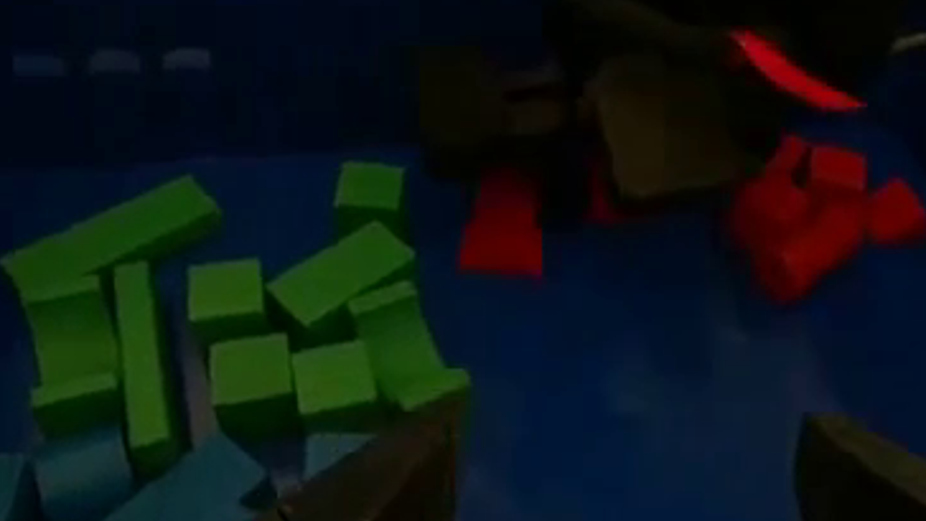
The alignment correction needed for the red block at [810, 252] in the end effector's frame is 124 mm right and 64 mm down.
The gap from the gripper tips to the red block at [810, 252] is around 322 mm.
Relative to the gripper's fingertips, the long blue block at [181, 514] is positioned 134 mm left, 115 mm down and 146 mm forward.
